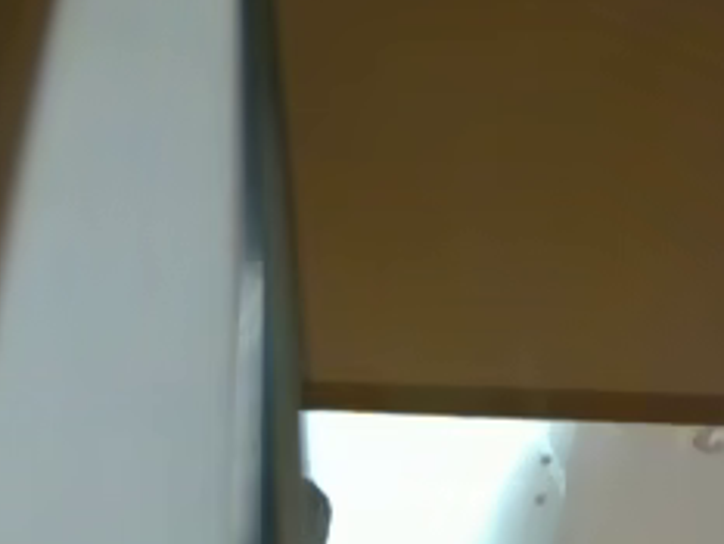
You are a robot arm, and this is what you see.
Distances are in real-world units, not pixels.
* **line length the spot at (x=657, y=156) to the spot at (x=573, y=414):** 26.2 cm
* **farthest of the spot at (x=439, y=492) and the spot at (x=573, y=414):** the spot at (x=439, y=492)
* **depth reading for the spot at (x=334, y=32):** 86.1 cm
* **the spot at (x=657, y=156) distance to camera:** 94.0 cm
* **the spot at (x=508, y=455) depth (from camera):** 298.3 cm
